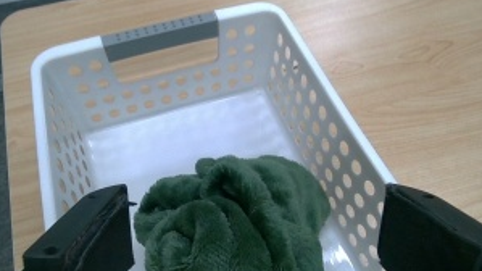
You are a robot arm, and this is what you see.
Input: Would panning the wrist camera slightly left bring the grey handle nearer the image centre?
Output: yes
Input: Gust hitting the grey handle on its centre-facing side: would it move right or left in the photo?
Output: left
